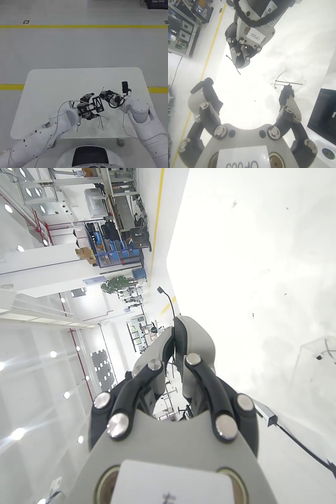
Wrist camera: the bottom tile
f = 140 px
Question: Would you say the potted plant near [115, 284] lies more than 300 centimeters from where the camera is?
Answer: Yes.

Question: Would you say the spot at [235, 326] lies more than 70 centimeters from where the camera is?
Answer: No.

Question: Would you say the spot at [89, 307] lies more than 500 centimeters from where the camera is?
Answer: Yes.

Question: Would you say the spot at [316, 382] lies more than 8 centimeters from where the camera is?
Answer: Yes.

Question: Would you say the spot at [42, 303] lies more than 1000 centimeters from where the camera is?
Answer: No.

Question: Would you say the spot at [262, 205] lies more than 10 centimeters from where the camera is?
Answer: Yes.

